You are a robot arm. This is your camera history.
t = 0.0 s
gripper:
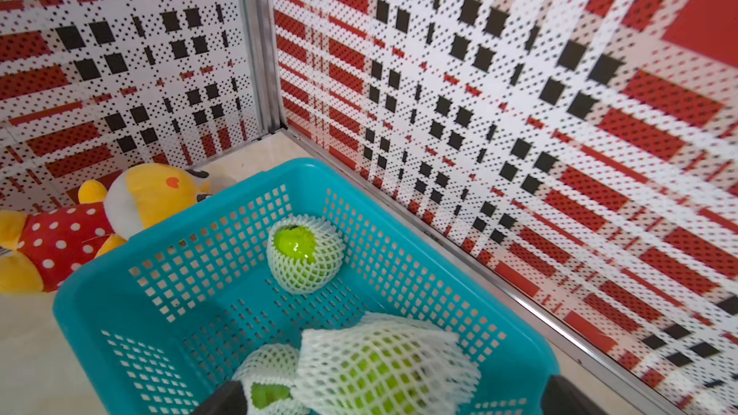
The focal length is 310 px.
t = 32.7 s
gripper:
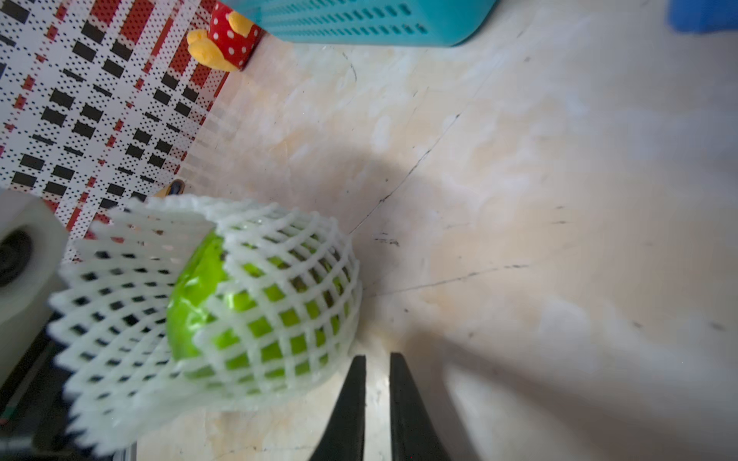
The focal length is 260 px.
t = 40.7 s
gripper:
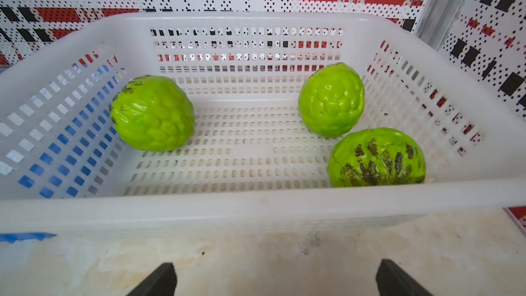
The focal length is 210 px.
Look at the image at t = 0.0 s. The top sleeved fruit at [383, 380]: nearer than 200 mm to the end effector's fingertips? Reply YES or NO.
YES.

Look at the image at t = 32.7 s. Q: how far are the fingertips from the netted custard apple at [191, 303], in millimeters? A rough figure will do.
It measures 67 mm.

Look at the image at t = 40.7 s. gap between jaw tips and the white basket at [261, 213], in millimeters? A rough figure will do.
That's about 29 mm.

